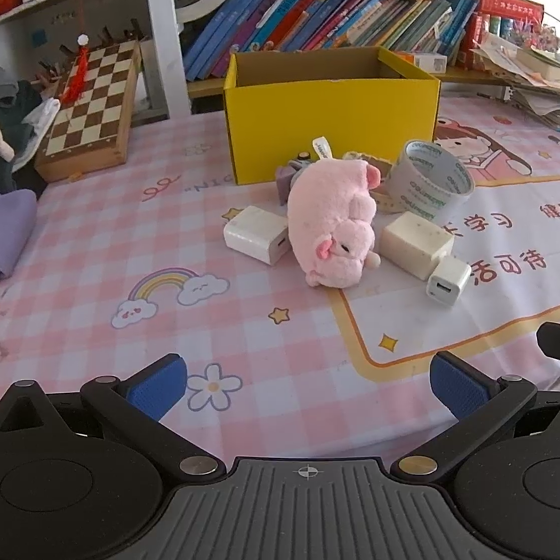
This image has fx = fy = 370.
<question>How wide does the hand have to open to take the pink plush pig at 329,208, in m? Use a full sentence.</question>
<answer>The span of the pink plush pig at 329,208 from edge to edge is 0.065 m.</answer>
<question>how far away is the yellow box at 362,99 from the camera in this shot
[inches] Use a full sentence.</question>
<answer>The camera sees the yellow box at 362,99 at a depth of 14.5 in.</answer>
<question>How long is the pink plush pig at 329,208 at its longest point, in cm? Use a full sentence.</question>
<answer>The object referred to as the pink plush pig at 329,208 is roughly 10.4 cm long.</answer>
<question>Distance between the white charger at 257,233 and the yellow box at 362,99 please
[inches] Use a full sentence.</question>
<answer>The segment joining the white charger at 257,233 and the yellow box at 362,99 has a length of 7.4 in.</answer>
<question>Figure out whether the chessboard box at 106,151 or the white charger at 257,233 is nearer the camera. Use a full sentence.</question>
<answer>Of the white charger at 257,233 and the chessboard box at 106,151, nearest the camera position is the white charger.</answer>
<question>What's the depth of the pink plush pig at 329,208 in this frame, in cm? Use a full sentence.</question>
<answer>The pink plush pig at 329,208 sits 28.0 cm from the camera.</answer>
